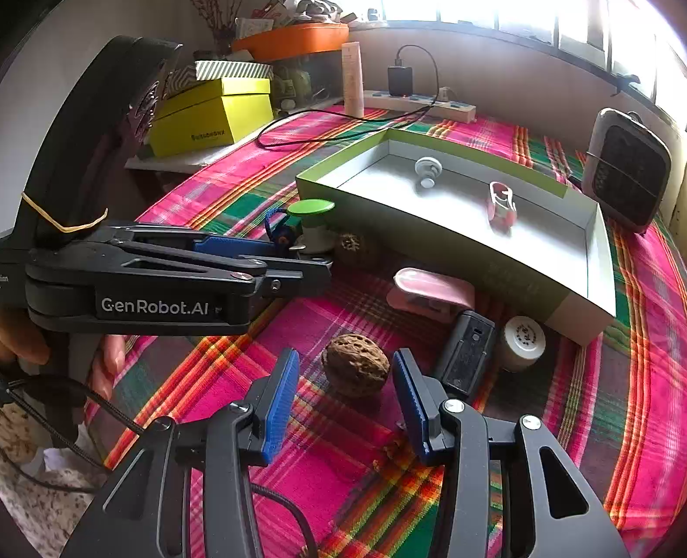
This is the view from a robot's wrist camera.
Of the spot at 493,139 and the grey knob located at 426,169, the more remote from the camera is the spot at 493,139.
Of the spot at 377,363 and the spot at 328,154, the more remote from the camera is the spot at 328,154.
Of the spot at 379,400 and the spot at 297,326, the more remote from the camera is the spot at 297,326.
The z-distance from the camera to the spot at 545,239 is 178 mm.
